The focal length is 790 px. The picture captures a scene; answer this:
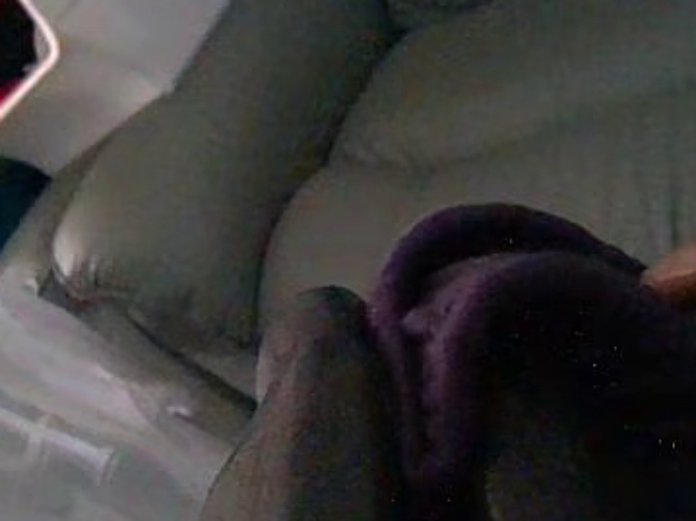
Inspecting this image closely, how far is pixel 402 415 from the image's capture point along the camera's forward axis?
0.069 meters

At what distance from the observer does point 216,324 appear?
27.37 inches

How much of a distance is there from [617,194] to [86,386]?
42.2 centimetres

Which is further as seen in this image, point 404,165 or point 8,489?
point 404,165

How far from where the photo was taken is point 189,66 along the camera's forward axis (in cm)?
82.2

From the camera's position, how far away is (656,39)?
1.975 ft

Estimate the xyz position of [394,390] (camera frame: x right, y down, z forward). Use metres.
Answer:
(0.004, 0.012, 0.070)

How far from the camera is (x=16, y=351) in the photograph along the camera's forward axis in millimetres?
592

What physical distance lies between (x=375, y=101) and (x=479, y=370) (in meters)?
0.782

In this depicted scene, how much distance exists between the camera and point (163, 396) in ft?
2.285

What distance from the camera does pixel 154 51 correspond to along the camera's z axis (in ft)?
2.614

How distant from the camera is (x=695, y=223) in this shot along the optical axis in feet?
1.518

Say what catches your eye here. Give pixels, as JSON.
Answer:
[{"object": "garment", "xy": [598, 403]}]

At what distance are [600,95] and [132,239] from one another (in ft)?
1.339

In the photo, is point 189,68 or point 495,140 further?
point 189,68

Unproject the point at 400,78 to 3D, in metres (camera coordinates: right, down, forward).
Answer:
(0.056, -0.191, 0.828)

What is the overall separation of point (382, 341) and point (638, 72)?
1.903 feet

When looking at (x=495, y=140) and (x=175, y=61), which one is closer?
(x=495, y=140)
